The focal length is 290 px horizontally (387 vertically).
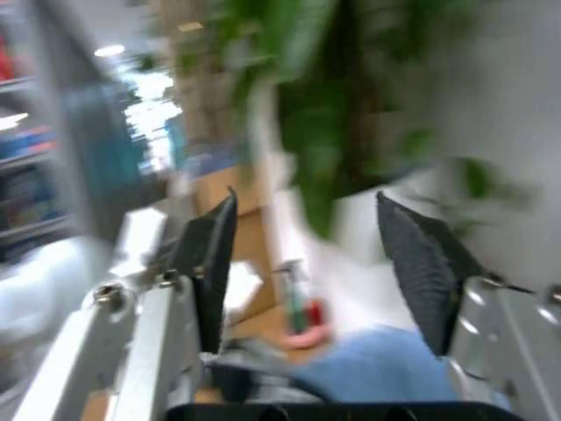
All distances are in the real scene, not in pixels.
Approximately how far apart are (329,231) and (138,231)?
18.67 inches

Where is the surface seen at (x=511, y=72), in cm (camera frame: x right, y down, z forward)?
(62.9, -28.4, 76.7)

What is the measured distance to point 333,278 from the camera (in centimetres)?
84.1

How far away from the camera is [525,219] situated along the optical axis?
31.88 inches

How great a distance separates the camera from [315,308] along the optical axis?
1.138m

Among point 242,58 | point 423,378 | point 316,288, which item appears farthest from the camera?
point 316,288

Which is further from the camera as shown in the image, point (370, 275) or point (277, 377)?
point (370, 275)

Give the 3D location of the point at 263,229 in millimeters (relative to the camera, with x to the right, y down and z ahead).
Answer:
(-80, 64, 1383)

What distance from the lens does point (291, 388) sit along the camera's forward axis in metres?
0.305

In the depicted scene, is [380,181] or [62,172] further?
[62,172]

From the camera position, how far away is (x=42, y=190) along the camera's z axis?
51.53 inches

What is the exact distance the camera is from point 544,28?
0.684 meters

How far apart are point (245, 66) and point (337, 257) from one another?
44.8cm

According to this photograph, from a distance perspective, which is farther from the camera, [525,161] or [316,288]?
[316,288]

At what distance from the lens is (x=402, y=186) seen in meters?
0.702

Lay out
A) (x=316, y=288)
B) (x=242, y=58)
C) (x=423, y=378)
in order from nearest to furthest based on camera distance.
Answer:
(x=423, y=378) → (x=242, y=58) → (x=316, y=288)

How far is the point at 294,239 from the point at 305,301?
0.633 feet

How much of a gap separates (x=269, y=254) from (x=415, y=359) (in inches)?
45.32

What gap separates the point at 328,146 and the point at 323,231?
0.161m

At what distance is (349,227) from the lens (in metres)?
0.736

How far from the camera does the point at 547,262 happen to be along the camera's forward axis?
779 millimetres

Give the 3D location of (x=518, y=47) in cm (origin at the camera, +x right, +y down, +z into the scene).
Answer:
(62.4, -32.2, 74.0)
